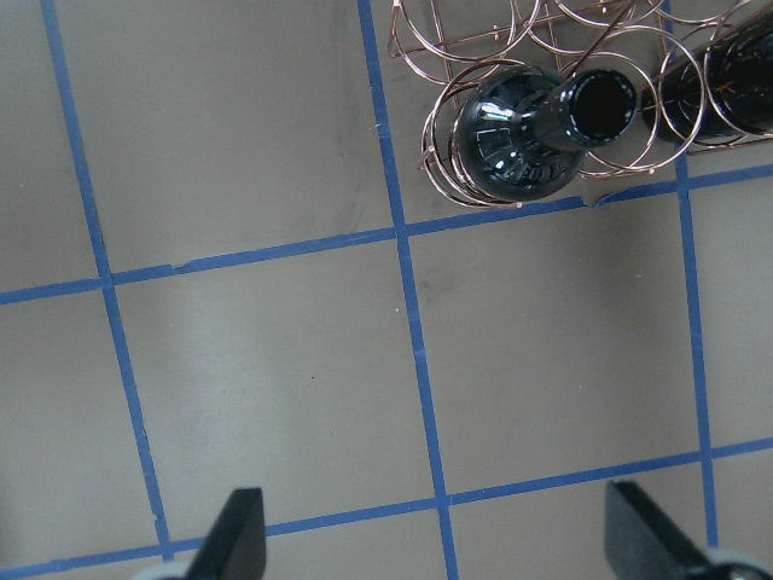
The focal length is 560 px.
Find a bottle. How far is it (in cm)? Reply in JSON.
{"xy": [527, 127], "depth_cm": 26.5}
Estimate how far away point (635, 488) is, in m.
0.139
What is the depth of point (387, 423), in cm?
48.1
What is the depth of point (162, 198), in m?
0.449
